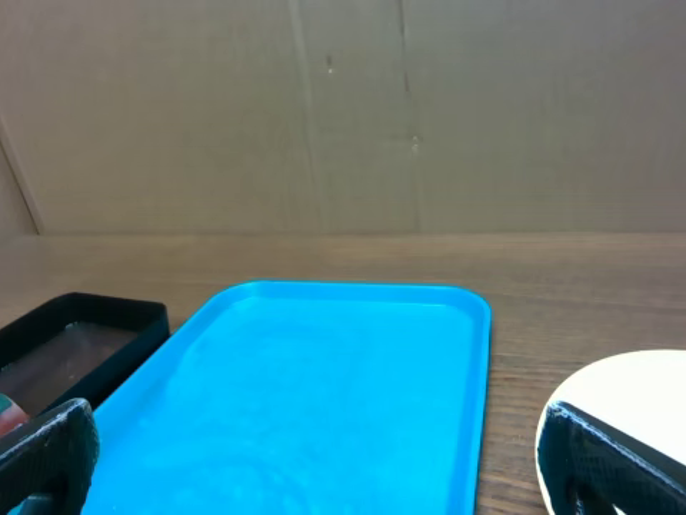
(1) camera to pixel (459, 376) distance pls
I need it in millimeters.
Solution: Looks like 366 millimeters.
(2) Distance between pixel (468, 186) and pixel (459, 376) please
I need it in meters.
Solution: Around 0.300 meters.
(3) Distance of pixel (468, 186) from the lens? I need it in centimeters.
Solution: About 59.5 centimeters.
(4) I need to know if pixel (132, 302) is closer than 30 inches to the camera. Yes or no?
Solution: Yes
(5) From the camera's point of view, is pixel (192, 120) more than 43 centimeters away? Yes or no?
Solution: Yes
